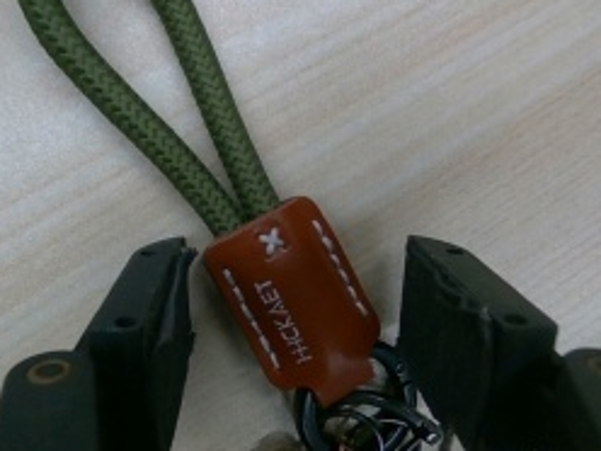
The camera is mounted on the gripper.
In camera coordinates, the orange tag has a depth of 0.10 m.
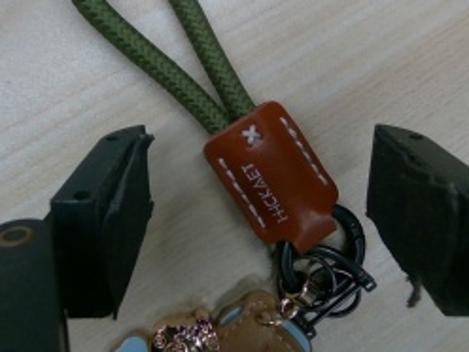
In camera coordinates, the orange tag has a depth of 0.10 m.
